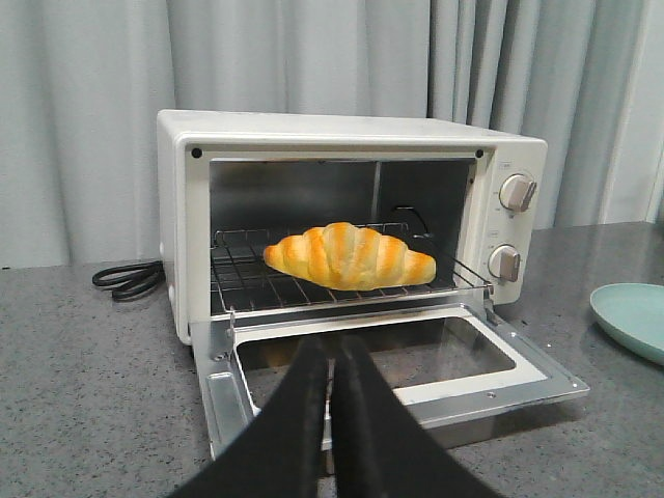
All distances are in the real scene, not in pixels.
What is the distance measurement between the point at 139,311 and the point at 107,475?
0.775 feet

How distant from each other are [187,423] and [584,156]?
86.8 centimetres

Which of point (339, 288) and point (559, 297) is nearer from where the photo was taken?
point (339, 288)

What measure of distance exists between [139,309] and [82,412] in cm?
17.2

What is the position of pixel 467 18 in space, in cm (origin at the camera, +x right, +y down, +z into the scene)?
(21.0, -32.4, 79.9)

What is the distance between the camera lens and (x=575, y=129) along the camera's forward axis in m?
0.941

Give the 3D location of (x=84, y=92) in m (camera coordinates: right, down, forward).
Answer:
(-0.309, -0.166, 0.638)

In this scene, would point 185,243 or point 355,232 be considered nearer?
point 185,243

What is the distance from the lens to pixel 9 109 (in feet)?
1.965

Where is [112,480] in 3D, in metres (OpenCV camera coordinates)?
(-0.142, 0.165, 0.332)

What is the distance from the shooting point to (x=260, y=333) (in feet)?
1.462

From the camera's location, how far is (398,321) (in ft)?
1.586

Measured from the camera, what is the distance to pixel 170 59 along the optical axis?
0.653m

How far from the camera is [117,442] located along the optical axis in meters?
0.364

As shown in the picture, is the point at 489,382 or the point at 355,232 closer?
the point at 489,382

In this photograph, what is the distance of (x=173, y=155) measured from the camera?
0.398m

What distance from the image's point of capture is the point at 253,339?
0.436m

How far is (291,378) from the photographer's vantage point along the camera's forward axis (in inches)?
3.53

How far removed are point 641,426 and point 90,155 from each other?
2.161 ft

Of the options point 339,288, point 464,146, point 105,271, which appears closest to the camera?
point 339,288

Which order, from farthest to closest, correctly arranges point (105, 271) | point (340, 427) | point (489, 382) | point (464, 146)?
1. point (105, 271)
2. point (464, 146)
3. point (489, 382)
4. point (340, 427)

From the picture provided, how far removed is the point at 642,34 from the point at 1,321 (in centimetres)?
107.9

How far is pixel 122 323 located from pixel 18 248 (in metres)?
0.224
